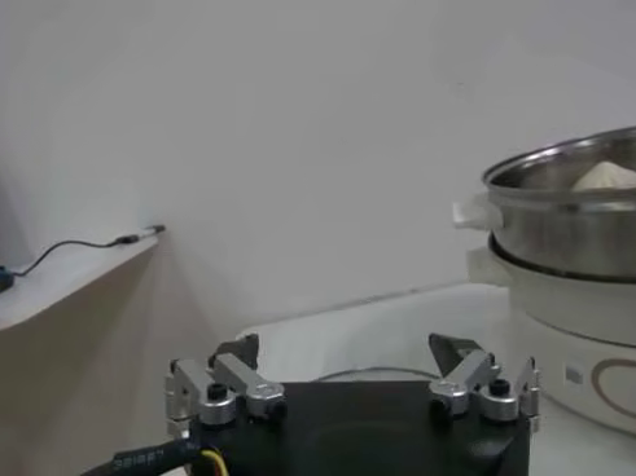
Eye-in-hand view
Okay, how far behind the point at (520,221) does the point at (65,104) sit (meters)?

0.365

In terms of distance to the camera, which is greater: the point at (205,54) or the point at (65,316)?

point at (65,316)

